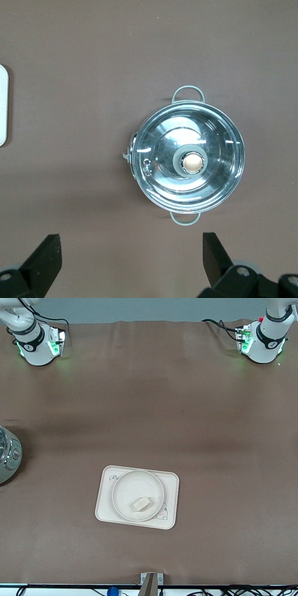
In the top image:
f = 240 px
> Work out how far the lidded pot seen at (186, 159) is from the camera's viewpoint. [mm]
approximately 505 millimetres
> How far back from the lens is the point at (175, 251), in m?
approximately 0.664 metres
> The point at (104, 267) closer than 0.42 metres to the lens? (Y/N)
N
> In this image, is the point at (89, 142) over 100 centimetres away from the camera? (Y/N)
N
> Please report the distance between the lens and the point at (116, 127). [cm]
approximately 63.6 centimetres
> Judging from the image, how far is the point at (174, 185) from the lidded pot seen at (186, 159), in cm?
approximately 13.8 centimetres
